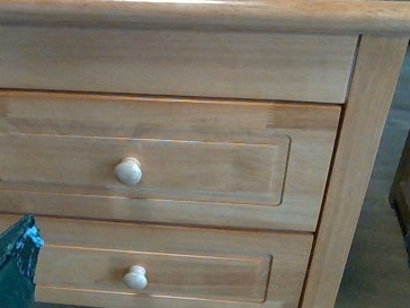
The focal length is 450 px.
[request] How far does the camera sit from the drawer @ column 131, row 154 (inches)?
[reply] 16 inches
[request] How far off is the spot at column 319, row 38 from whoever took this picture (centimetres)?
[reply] 34 centimetres
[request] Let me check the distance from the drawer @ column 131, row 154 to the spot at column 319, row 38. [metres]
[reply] 0.19 metres
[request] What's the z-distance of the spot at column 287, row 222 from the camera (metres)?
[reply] 0.46 metres
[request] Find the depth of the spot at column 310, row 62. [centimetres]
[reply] 36 centimetres
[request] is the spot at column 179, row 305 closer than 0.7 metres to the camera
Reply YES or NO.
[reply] YES
